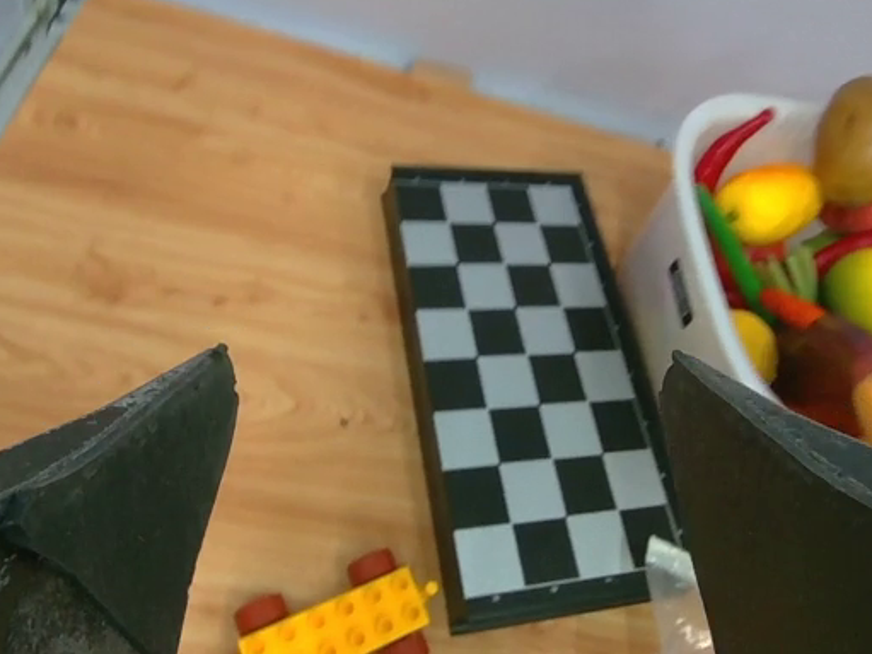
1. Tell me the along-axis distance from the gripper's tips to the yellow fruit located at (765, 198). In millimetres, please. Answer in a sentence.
The yellow fruit located at (765, 198) lies ahead of the gripper tips, along the gripper axis, by 268 mm.
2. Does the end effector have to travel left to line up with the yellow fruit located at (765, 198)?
No
